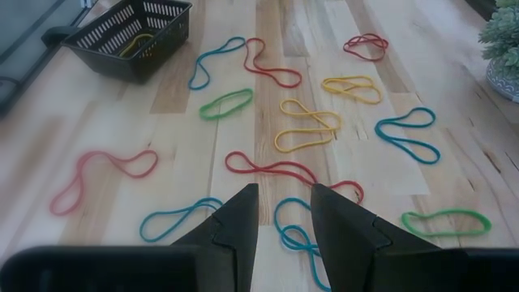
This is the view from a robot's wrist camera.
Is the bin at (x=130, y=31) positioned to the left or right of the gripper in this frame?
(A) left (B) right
(A) left
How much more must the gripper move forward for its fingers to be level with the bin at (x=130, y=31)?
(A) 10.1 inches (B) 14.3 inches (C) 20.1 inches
(B) 14.3 inches
